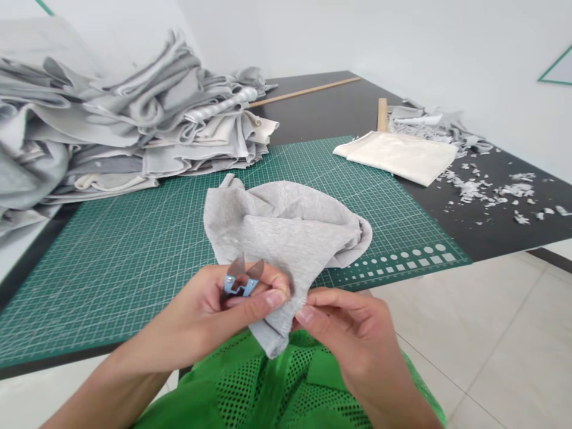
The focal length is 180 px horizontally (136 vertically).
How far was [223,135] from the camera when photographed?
0.356 m

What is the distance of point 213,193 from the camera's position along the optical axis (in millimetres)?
274

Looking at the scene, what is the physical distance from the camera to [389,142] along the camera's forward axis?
1.243 feet

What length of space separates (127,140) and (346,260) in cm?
46.5

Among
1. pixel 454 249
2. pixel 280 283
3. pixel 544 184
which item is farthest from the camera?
pixel 544 184

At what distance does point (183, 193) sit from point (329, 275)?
0.350 metres

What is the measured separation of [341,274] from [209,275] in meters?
0.162

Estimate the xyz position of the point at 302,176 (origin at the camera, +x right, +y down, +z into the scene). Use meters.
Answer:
(0.037, -0.104, 0.379)

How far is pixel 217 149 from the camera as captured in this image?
0.374 meters

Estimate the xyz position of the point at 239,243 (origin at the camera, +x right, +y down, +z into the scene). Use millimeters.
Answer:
(-65, 56, 279)

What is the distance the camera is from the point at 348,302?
15.2 centimetres

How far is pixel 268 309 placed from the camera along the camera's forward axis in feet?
0.453

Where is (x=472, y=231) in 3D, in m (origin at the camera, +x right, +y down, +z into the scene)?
(0.285, 0.034, 0.240)

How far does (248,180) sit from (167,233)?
0.620 ft

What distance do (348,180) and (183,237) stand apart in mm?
322

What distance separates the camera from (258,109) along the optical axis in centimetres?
79.6

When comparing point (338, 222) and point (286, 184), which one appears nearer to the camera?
point (338, 222)

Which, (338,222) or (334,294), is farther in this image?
(338,222)

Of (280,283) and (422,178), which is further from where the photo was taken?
(422,178)

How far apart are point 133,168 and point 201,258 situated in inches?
12.08

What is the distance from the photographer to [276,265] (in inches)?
7.30

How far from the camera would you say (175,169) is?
0.416 metres

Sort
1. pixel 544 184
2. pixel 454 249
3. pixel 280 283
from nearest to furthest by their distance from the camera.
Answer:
1. pixel 280 283
2. pixel 454 249
3. pixel 544 184
